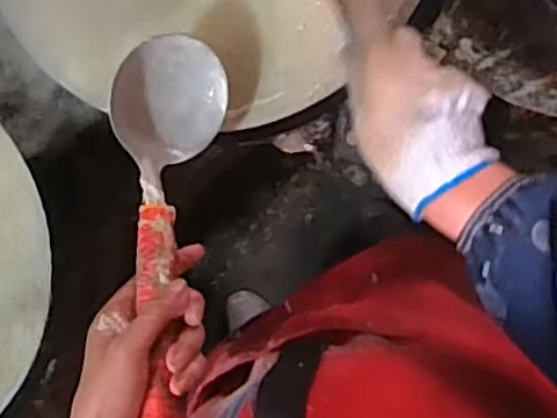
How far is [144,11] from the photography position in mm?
596

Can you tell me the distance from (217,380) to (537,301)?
0.912 feet

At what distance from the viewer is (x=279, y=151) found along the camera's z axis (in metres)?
1.438

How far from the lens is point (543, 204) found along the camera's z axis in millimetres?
474

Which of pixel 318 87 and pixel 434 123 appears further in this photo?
pixel 318 87

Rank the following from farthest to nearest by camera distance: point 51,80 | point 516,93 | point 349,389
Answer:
point 516,93 → point 51,80 → point 349,389

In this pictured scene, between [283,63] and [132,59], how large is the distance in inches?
5.41

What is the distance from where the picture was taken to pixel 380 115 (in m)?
0.525

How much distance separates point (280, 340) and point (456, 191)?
0.670ft

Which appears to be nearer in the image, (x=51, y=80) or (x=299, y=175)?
(x=51, y=80)

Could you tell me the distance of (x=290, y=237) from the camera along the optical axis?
1465mm

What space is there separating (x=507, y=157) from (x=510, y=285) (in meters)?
0.818

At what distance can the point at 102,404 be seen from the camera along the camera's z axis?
415 mm

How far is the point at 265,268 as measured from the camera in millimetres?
1489

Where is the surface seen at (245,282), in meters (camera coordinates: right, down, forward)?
(-0.069, 0.149, 1.501)

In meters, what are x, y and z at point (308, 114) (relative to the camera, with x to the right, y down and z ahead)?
(0.023, -0.078, 0.615)

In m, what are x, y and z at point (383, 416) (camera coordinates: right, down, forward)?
(0.064, 0.129, 0.476)

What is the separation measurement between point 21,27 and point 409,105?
32.3cm

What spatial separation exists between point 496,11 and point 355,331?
0.378m

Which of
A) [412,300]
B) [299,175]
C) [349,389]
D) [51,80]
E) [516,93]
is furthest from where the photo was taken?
[299,175]

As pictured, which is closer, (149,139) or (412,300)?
(149,139)

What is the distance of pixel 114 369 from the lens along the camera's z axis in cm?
42.2

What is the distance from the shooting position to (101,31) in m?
0.594
